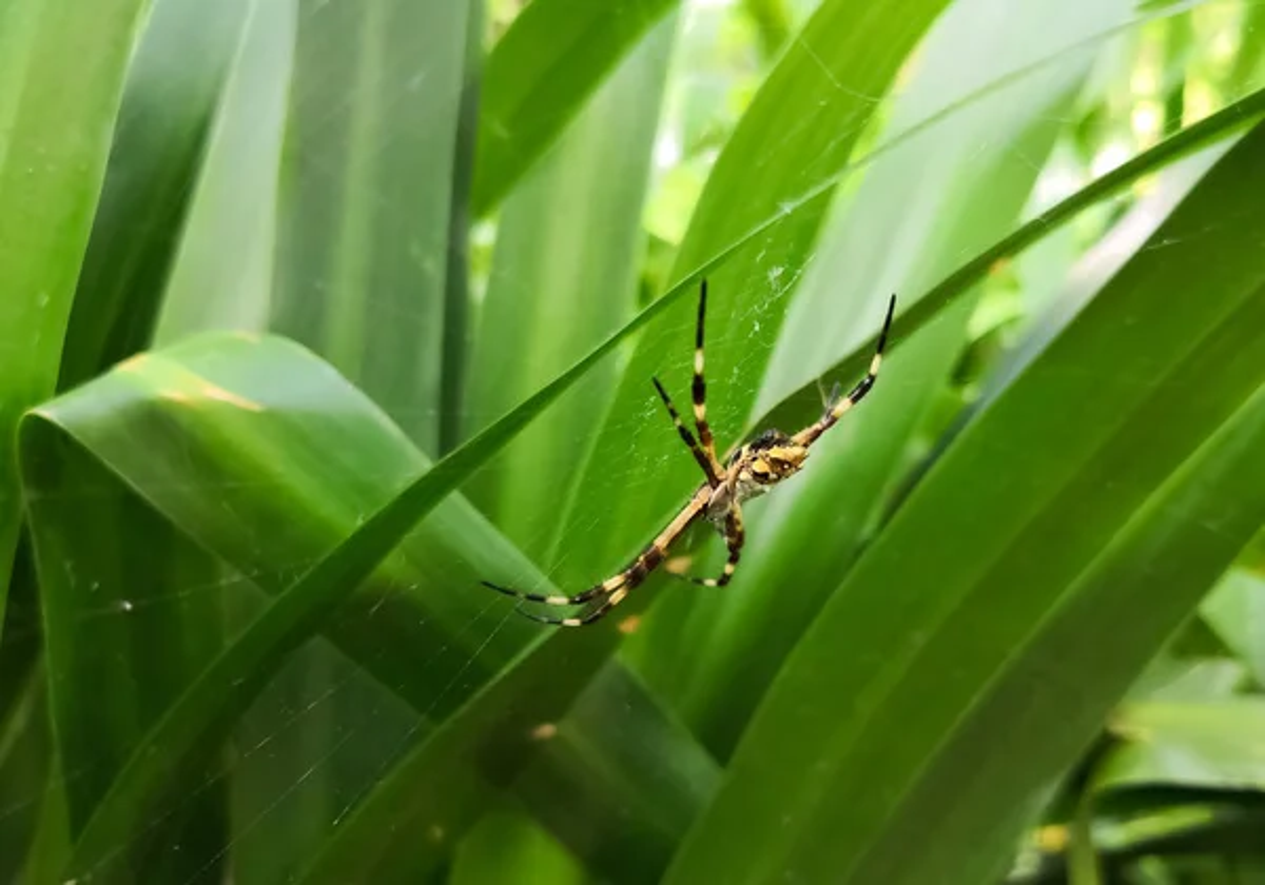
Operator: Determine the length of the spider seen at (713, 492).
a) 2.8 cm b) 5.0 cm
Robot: b)
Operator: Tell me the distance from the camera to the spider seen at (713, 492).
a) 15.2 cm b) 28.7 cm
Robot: a)
